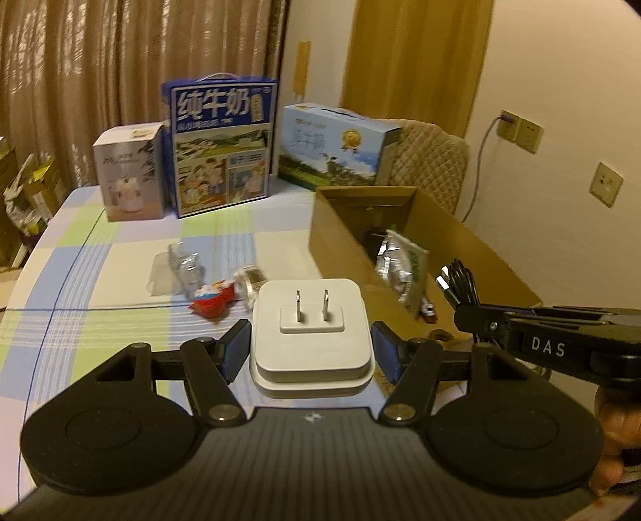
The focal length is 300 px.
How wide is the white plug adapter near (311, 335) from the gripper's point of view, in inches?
2.1 in
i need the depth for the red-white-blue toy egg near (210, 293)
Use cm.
39.5 cm
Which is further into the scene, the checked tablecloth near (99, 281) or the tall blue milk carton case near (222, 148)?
the tall blue milk carton case
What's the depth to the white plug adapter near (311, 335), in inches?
5.2 in
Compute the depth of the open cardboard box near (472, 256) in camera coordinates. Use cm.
44.0 cm
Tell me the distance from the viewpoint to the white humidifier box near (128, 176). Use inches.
20.0 in
